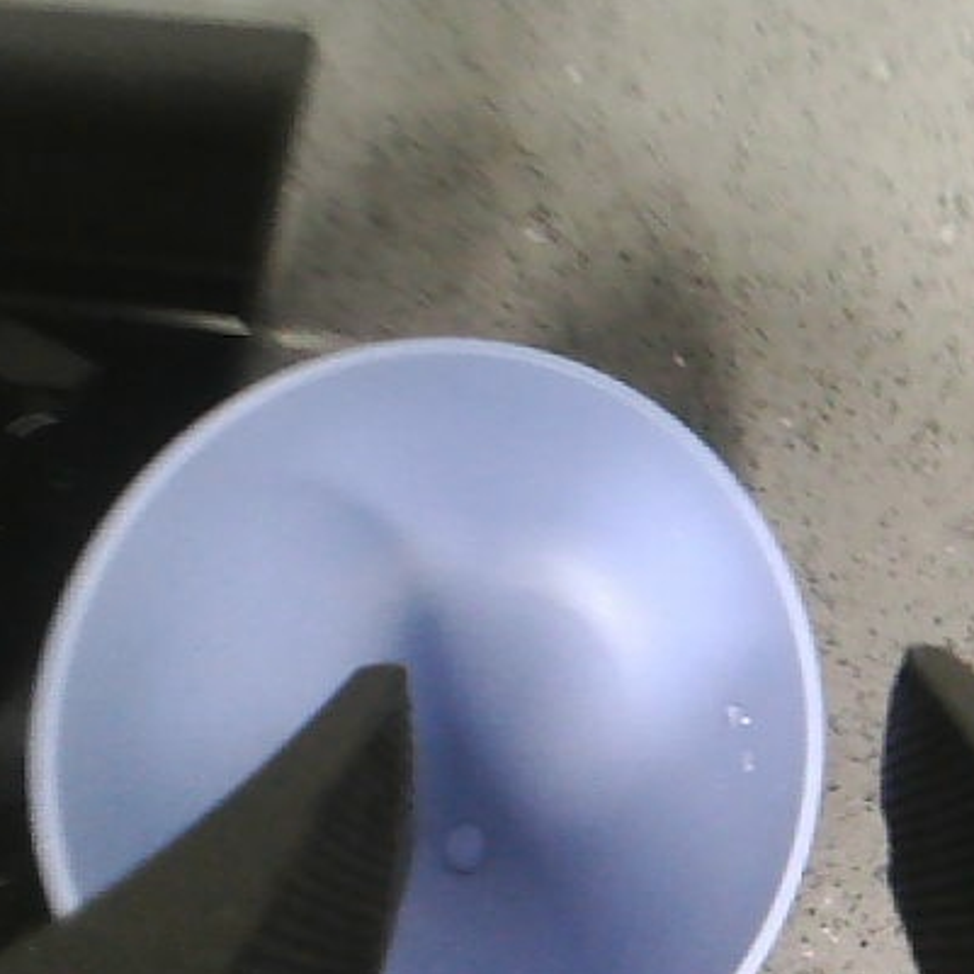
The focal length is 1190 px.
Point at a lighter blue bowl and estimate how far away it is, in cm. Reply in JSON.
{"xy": [465, 511], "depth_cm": 28.4}
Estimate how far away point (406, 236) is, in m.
0.328
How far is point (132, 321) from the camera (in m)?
0.324
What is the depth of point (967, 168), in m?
0.320
